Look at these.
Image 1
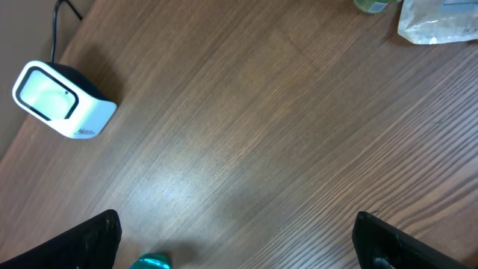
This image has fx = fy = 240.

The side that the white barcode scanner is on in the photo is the left.
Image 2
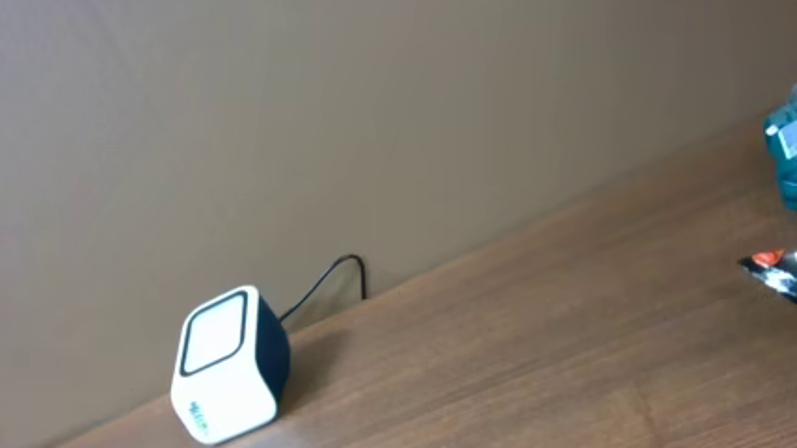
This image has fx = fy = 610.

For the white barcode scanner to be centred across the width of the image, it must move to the right.
